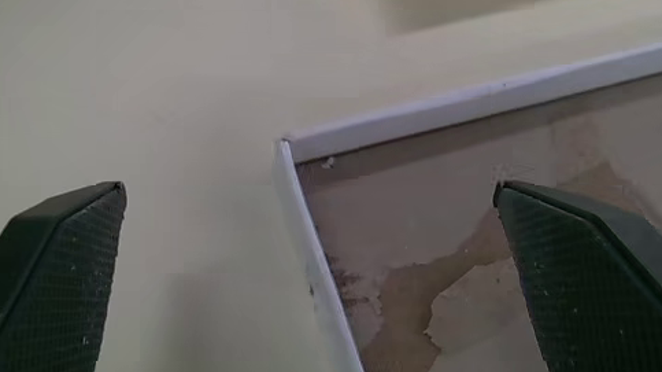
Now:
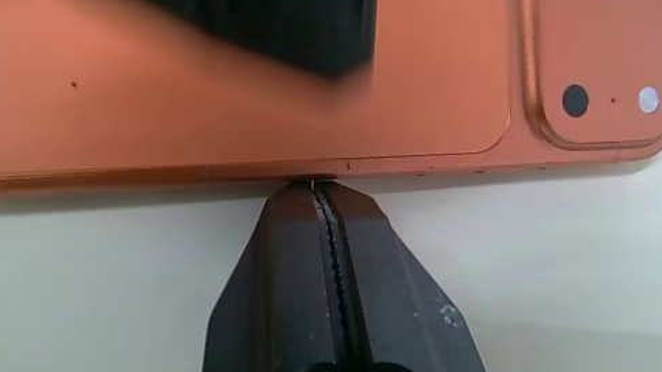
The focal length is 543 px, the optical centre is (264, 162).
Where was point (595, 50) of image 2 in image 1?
out of view
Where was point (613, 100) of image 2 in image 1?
out of view
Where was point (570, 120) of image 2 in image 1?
out of view
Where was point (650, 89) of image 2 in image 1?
out of view
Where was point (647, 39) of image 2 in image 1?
out of view
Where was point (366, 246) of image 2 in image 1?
on the gripper
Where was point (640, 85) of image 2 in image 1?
out of view
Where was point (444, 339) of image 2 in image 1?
on the gripper
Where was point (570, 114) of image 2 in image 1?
out of view
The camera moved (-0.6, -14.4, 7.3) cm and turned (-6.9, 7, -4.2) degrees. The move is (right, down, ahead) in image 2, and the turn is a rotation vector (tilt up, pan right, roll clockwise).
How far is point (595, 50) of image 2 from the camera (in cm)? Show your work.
Same point in image 1: out of view, so can't triangulate
Estimated depth ~ 11.2 cm
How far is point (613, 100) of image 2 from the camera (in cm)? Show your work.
Same point in image 1: out of view, so can't triangulate
Estimated depth ~ 11.5 cm
